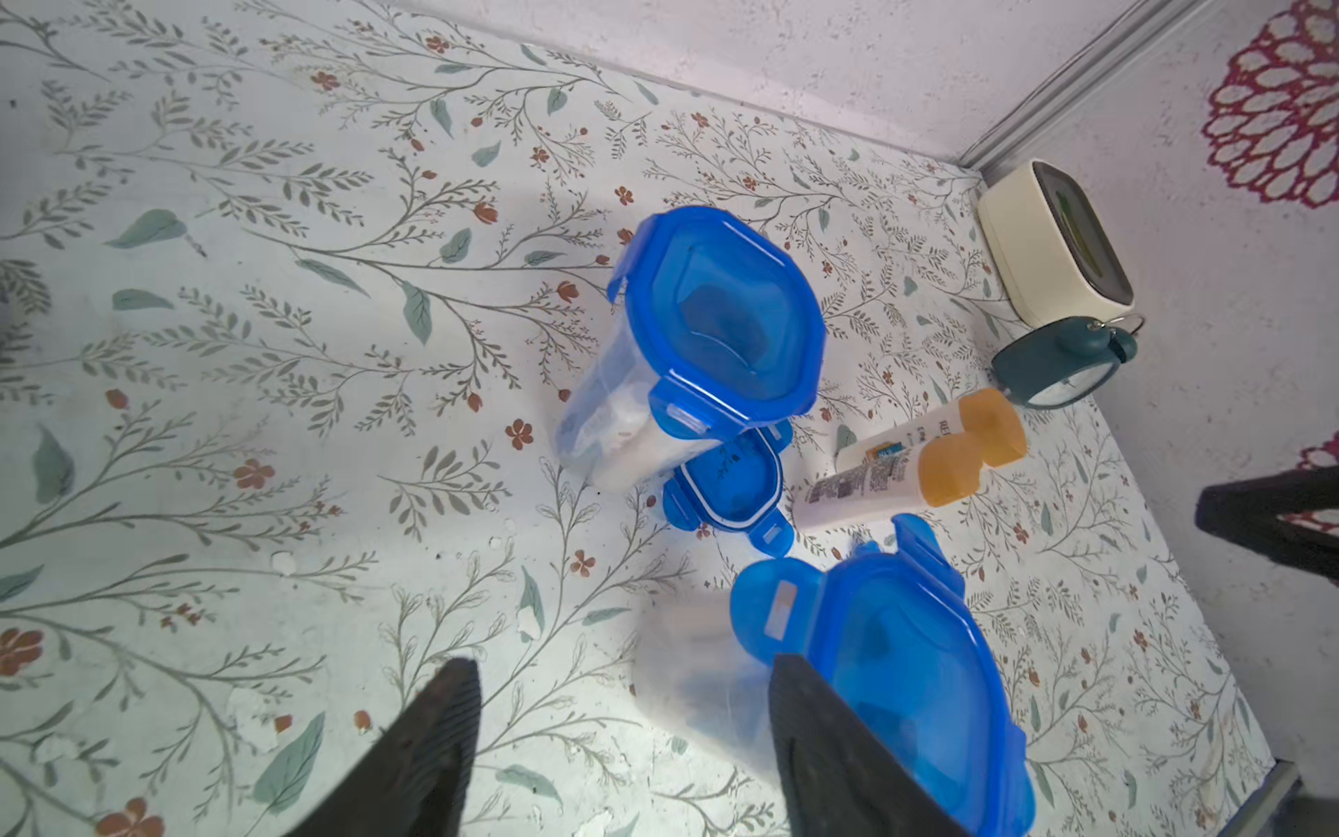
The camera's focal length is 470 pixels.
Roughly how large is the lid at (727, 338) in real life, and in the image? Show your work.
Physical size ≈ 8.3 cm
Opposite edges: (678, 209), (761, 426)
Size in the image = √((761 − 678)² + (426 − 209)²) = 232 px
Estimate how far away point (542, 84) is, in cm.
37.5
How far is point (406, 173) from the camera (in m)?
0.30
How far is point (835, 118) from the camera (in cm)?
57.0
